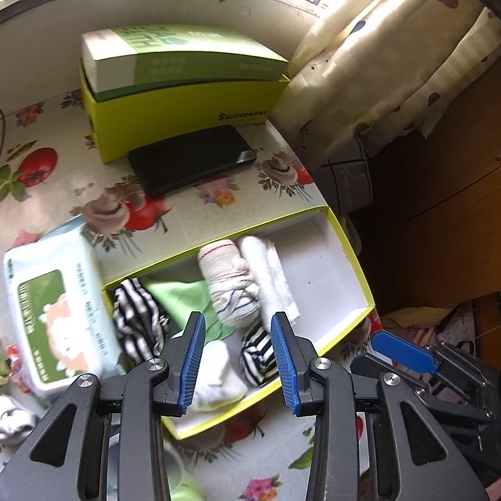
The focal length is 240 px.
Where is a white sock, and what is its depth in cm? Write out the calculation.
Pixel: (234, 291)
Opposite edges: (216, 241), (246, 326)
Apparent size = √((246 - 216)² + (326 - 241)²) = 90 px
Actual size ≈ 8.2 cm
Depth = focal length · actual size / apparent size = 240 · 8.2 / 90 = 21.9 cm
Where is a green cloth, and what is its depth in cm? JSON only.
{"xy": [180, 298], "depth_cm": 21.2}
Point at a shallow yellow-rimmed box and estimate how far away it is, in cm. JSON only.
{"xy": [326, 279], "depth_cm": 29.6}
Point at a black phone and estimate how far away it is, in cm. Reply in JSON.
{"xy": [170, 164], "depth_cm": 26.7}
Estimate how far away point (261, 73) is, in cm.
23.7
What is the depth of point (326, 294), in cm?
28.9
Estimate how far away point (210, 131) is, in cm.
30.2
